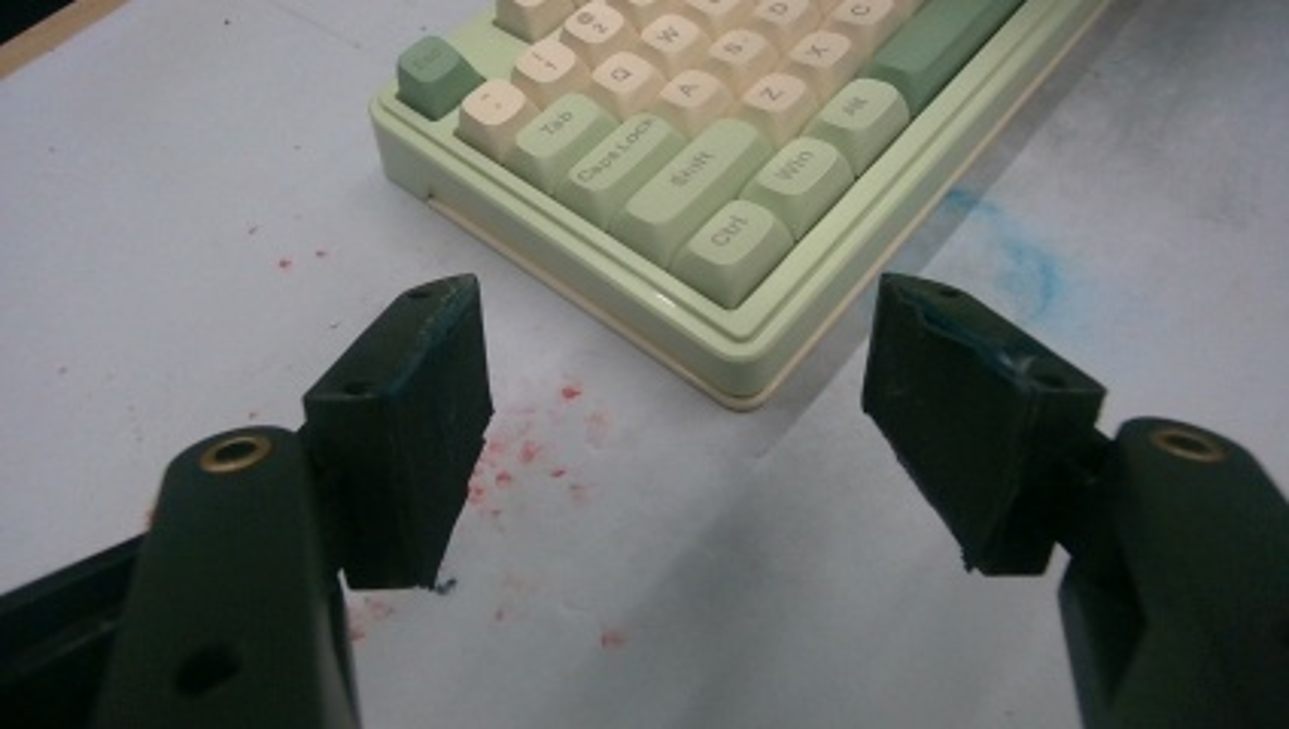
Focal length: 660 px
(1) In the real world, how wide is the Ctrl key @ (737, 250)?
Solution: about 0.9 inches
